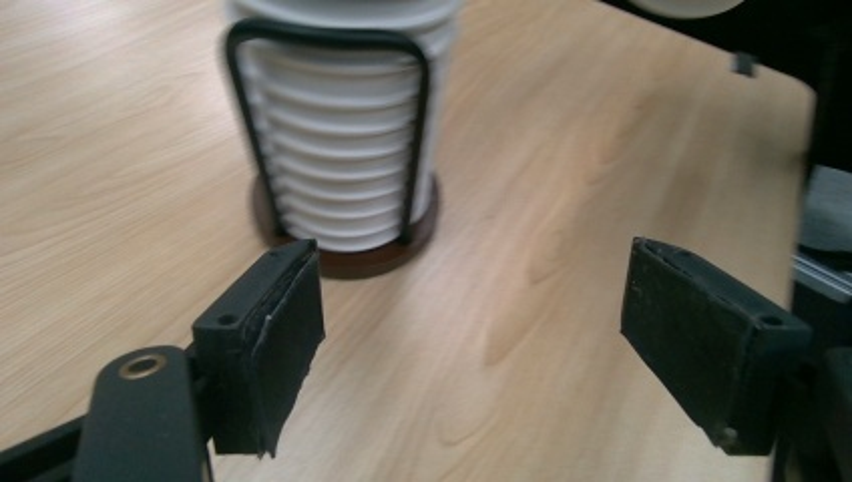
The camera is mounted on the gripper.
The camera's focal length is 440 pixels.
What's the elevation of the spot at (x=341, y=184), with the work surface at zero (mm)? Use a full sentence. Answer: Relative to the work surface, the height of the spot at (x=341, y=184) is 57 millimetres.
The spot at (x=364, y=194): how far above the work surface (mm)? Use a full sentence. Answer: Relative to the work surface, the height of the spot at (x=364, y=194) is 50 millimetres.
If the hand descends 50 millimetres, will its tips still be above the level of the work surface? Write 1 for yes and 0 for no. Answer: 1
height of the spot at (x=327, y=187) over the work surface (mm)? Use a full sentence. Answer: Measured up from the work surface, the spot at (x=327, y=187) is at 54 millimetres.
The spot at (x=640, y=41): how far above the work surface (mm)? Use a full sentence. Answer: Measured up from the work surface, the spot at (x=640, y=41) is at 0 millimetres.
